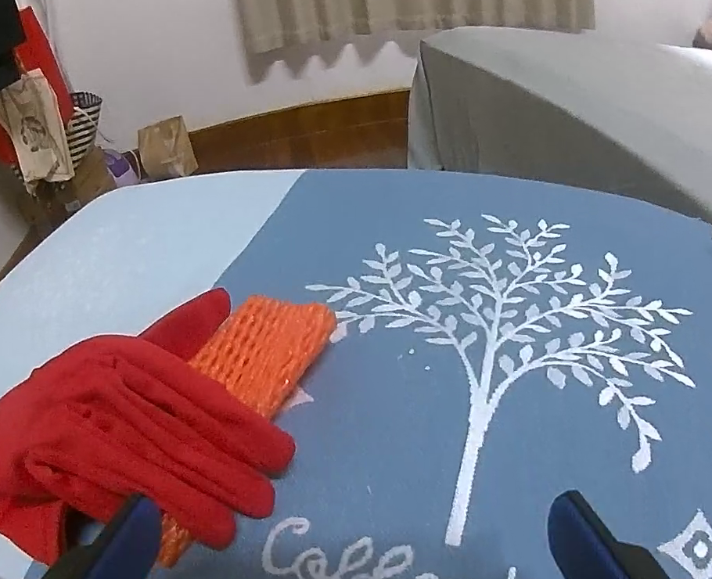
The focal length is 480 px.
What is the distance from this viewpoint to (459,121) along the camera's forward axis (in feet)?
4.20

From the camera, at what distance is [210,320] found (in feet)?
0.75

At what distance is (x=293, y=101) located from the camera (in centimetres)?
197.6

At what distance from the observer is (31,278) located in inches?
14.19

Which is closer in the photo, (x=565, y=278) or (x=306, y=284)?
(x=565, y=278)

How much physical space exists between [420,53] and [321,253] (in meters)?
1.44

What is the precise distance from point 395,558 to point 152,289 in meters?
0.24

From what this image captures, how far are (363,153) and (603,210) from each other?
66.06 inches

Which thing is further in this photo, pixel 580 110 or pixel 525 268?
pixel 580 110

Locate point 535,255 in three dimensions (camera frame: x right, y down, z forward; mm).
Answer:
(107, -23, 273)

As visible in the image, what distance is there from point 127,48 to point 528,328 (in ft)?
6.82

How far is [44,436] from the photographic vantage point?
5.52 inches

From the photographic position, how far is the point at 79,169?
1.43 metres

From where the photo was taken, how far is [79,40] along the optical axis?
62.47 inches

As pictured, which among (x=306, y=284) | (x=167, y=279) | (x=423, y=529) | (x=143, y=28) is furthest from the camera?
(x=143, y=28)

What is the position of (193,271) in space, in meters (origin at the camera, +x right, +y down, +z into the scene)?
(-0.109, -0.015, 0.311)

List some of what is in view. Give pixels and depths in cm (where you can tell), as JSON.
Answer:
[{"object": "bed", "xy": [667, 127], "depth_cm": 59.4}, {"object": "tablecloth", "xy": [511, 401], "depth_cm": 19.2}, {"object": "red gloves", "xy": [136, 433], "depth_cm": 15.1}, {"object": "orange foam net", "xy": [269, 354]}]

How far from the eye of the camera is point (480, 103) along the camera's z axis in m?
1.11
